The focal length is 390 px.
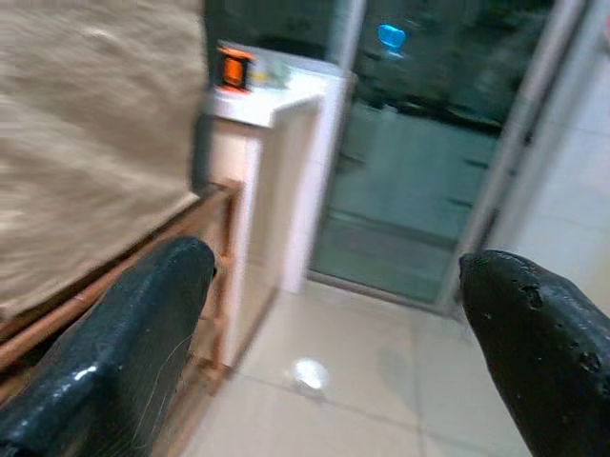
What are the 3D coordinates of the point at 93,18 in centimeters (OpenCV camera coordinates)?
(-20.4, -20.1, 37.4)

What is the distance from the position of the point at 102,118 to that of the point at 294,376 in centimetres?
87.0

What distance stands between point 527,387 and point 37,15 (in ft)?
1.385

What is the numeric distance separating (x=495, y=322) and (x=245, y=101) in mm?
770

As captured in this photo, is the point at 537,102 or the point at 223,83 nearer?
the point at 223,83

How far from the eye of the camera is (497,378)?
0.086 m

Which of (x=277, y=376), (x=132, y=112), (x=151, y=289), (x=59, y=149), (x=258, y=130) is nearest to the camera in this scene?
(x=151, y=289)

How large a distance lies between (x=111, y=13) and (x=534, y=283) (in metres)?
0.458

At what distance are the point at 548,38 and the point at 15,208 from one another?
1.252 metres

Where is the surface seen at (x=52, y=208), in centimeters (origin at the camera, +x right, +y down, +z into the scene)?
(-24.8, -1.5, 38.0)

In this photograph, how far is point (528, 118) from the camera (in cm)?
110.7

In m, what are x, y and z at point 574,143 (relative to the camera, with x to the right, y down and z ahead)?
(0.702, -0.211, 0.991)

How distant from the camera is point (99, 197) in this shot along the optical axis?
43.8 centimetres

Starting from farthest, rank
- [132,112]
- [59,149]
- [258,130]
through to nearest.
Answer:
[258,130] → [132,112] → [59,149]

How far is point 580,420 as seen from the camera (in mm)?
62

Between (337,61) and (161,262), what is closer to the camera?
(161,262)

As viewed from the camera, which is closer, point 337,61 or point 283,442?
point 283,442

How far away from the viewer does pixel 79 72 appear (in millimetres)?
374

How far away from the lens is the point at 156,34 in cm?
46.3

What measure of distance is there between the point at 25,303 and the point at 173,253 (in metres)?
0.389

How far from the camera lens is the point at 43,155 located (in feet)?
1.176

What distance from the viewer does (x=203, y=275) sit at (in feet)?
0.313

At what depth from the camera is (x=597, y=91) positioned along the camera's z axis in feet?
3.100
